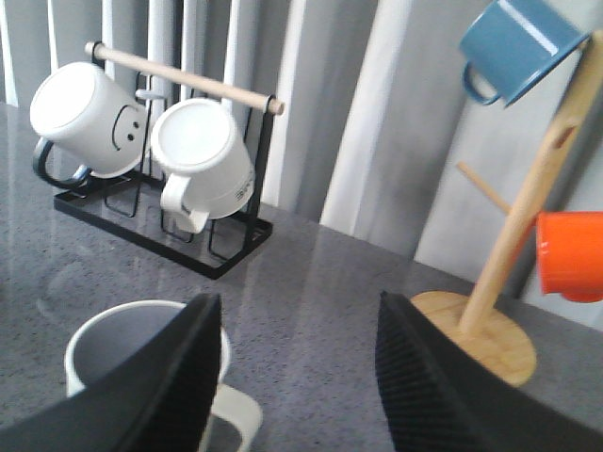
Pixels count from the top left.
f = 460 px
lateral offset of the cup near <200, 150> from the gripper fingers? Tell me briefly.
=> Maybe 9.2 centimeters left.
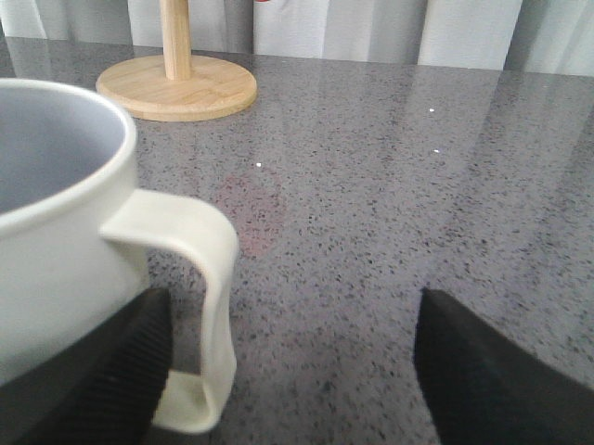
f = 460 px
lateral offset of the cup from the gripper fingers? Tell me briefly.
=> Maybe 4.8 centimeters left.
